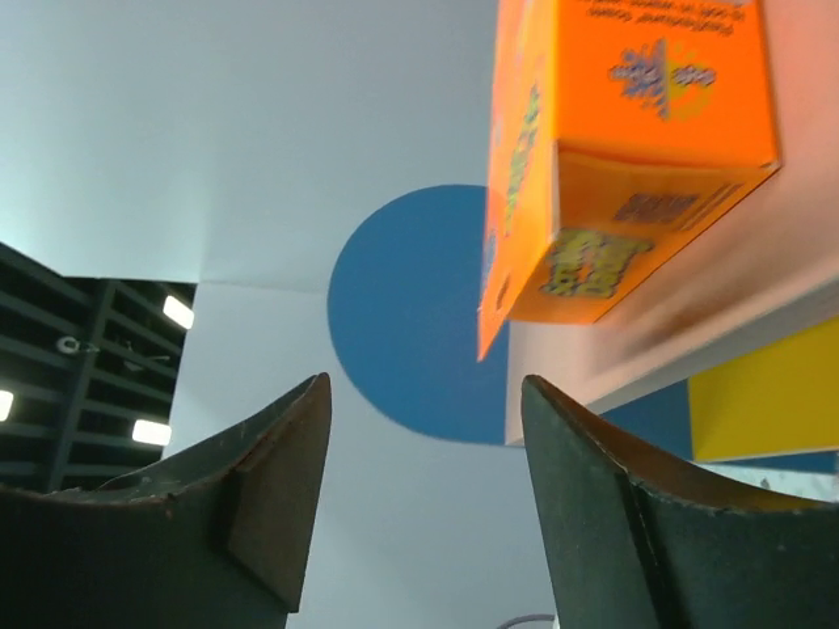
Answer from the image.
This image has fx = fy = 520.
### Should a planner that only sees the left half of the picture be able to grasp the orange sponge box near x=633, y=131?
No.

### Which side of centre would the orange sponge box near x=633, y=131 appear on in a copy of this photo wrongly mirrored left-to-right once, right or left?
Left.

